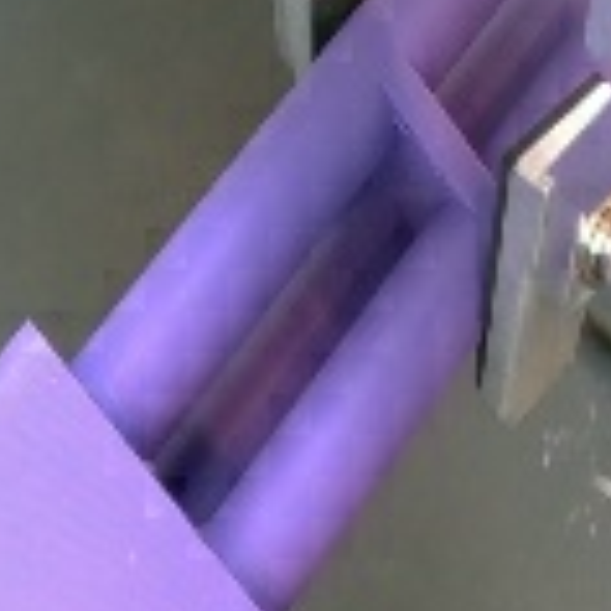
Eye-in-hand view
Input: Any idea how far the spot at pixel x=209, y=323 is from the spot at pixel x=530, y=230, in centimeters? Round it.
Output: 5 cm
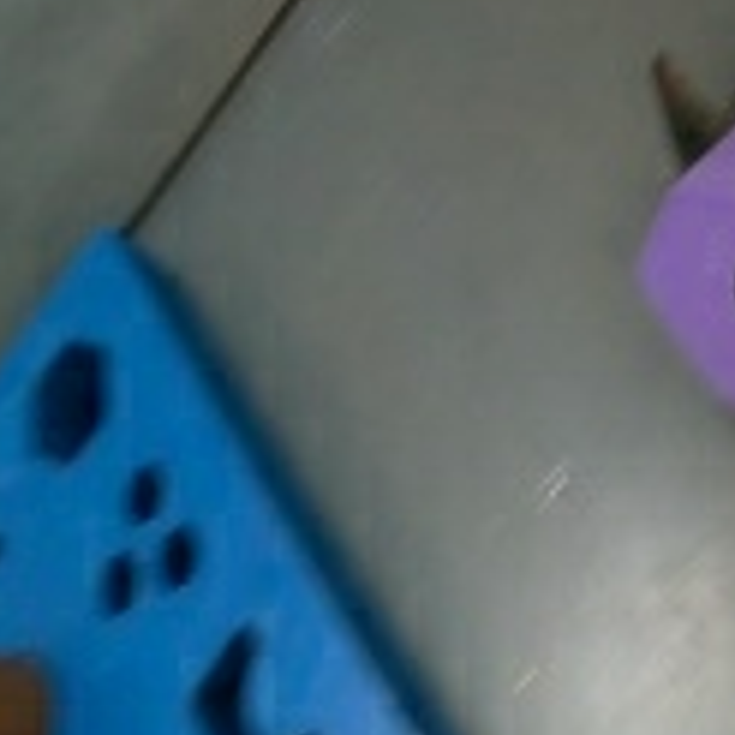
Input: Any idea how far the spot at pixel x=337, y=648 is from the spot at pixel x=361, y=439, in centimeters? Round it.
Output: 9 cm
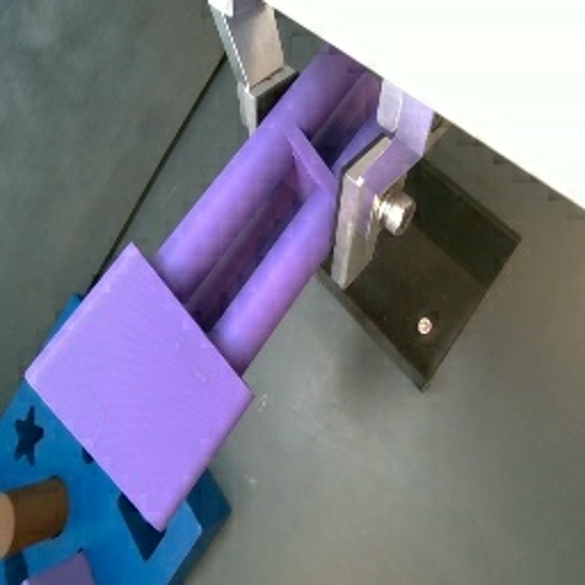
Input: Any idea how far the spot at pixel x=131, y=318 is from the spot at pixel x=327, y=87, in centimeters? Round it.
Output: 10 cm
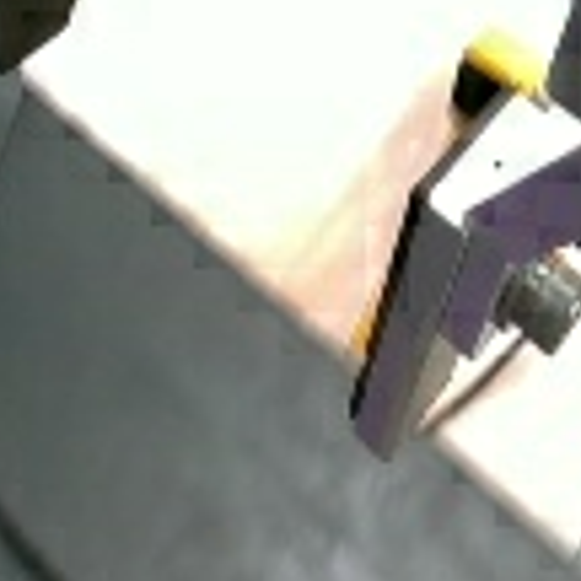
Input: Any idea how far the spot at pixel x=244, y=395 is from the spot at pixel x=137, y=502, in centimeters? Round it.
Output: 9 cm
